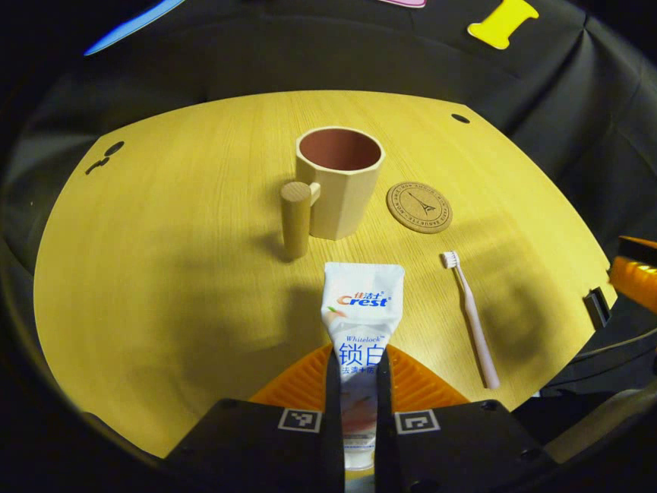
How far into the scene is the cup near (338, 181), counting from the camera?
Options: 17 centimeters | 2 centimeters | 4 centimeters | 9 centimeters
17 centimeters
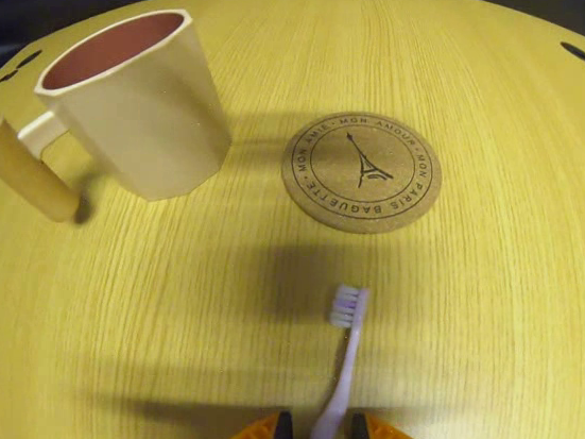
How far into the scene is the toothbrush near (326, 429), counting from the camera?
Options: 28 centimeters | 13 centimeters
13 centimeters
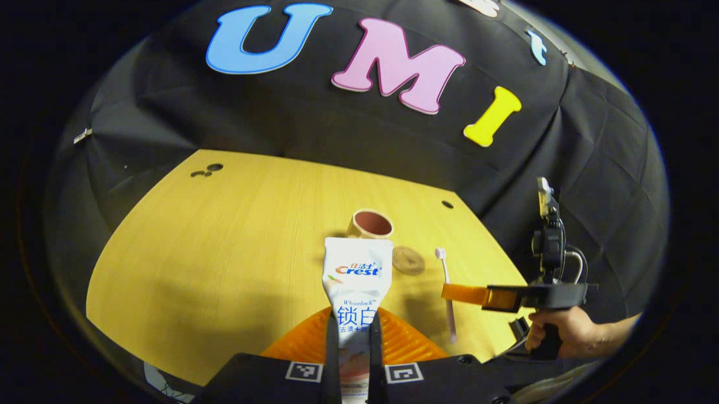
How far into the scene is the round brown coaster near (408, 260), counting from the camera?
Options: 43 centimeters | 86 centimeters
43 centimeters
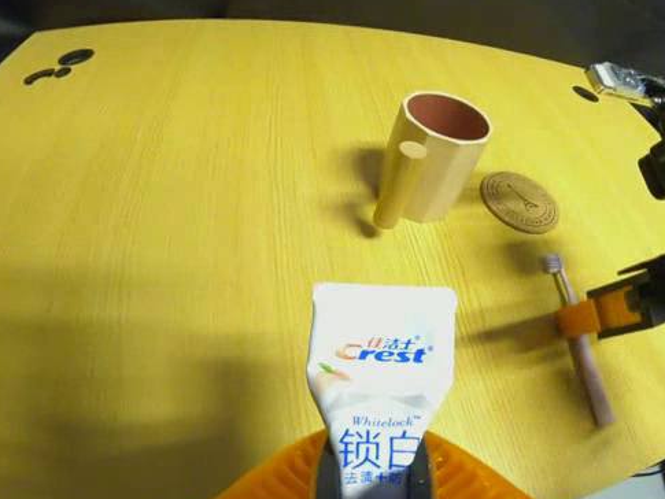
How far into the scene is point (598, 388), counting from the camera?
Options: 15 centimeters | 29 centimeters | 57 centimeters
29 centimeters
